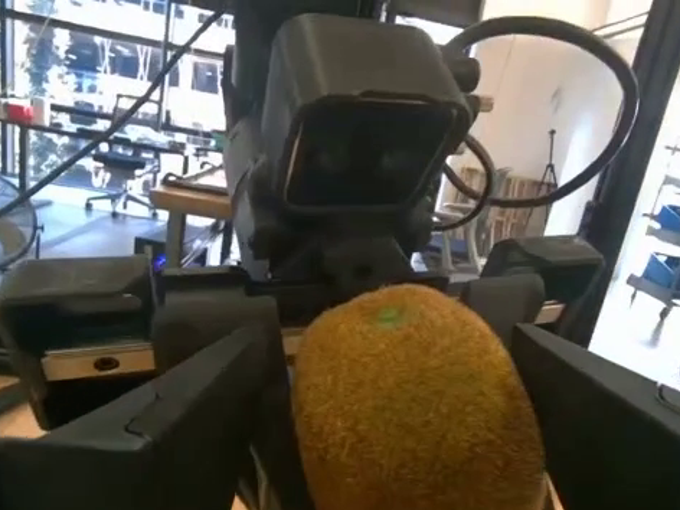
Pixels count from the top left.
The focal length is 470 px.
> In this image, how far are the gripper's fingertips from the kiwi at column 409, row 411? Roughly is fine.
Around 30 mm, I'd say.
